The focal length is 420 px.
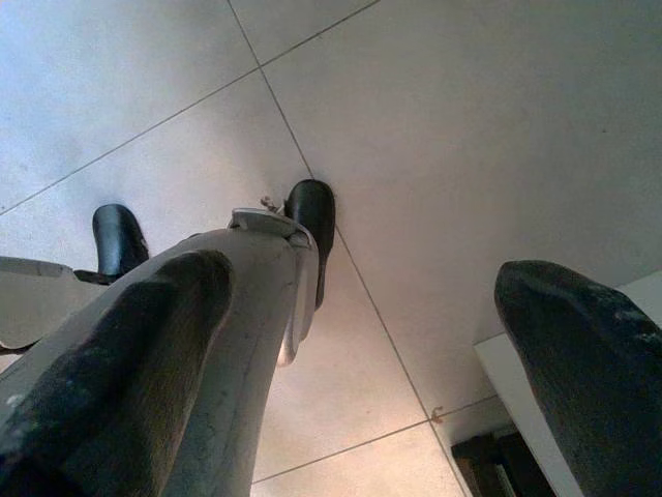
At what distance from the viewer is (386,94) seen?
21.93 inches

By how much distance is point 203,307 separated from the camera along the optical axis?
0.09 meters

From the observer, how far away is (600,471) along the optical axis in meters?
0.07

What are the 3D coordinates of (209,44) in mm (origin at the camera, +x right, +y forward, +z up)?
(-165, 565, 273)

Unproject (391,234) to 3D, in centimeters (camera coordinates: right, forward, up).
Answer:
(8.6, 59.3, 1.4)

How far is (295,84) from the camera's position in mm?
565

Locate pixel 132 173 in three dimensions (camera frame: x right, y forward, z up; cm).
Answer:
(-28.9, 60.5, 10.3)

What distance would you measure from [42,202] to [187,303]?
0.69m

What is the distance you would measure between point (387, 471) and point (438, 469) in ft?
0.26

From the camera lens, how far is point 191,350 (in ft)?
0.26

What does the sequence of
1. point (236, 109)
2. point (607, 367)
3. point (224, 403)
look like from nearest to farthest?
point (607, 367), point (224, 403), point (236, 109)

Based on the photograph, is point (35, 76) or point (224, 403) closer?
point (224, 403)

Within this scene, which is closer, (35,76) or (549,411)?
(549,411)

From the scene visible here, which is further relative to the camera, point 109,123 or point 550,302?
point 109,123

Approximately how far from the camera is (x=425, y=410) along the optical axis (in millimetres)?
640

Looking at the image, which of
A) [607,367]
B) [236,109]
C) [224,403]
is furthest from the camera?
[236,109]

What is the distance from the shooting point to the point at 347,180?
585 mm

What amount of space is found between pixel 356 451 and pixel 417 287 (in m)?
0.29

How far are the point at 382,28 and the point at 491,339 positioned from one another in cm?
45.8

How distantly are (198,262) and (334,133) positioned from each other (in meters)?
0.51

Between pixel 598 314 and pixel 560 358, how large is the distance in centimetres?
1.3

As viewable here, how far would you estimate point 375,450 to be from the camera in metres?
0.66

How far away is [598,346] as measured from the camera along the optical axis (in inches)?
2.56
